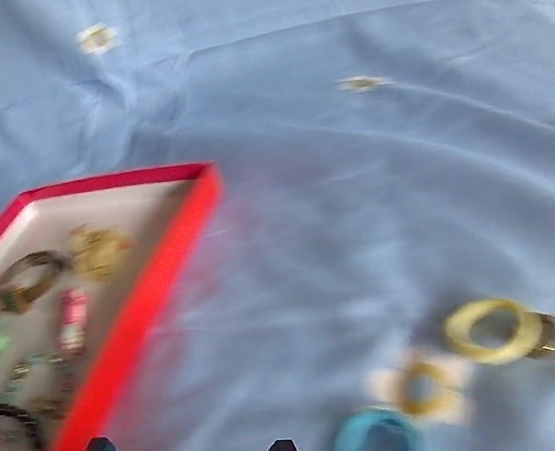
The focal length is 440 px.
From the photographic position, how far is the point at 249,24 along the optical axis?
18.84 inches

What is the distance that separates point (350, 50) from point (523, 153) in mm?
232

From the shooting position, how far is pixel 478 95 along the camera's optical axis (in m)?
0.340

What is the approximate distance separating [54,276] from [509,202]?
0.308 metres

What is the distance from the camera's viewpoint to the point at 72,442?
0.543 feet

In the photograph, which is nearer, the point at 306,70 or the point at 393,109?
the point at 393,109

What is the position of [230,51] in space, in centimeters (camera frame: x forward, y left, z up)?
(48.3, 4.5, 20.4)

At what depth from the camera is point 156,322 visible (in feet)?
0.791

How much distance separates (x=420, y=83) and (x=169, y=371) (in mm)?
324

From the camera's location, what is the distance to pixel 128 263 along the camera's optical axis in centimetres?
28.9

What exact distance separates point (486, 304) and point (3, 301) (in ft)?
1.033

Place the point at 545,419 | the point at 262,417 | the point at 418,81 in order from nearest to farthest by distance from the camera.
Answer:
the point at 545,419
the point at 262,417
the point at 418,81

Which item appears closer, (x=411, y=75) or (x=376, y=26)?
(x=411, y=75)

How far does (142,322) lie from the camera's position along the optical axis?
229 millimetres

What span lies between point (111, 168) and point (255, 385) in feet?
1.141

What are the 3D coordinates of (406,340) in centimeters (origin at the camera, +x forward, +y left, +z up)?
(19.2, -6.0, -4.9)

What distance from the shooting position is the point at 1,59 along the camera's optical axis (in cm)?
51.5

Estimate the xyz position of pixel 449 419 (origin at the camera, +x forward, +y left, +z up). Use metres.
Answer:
(0.155, -0.072, -0.071)

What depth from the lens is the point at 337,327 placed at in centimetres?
20.7

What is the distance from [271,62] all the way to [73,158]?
26.2 centimetres

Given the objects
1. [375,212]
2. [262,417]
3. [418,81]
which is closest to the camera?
[262,417]

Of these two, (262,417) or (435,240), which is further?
(435,240)

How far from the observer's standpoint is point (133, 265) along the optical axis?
0.937 feet
